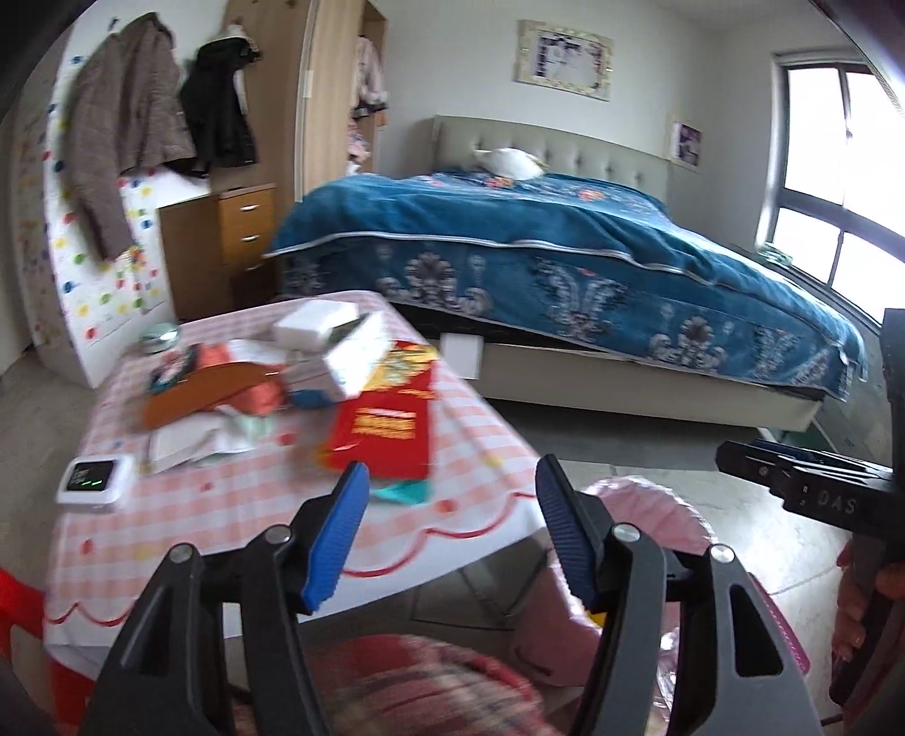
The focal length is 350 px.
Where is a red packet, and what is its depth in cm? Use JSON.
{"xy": [391, 431], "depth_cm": 26.8}
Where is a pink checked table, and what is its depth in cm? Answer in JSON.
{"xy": [255, 499], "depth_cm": 21.3}
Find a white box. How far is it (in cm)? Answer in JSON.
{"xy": [354, 363], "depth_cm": 29.0}
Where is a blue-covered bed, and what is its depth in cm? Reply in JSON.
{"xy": [566, 266], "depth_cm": 60.4}
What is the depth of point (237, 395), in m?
0.260
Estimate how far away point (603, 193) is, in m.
1.831
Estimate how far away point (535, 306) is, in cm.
65.7
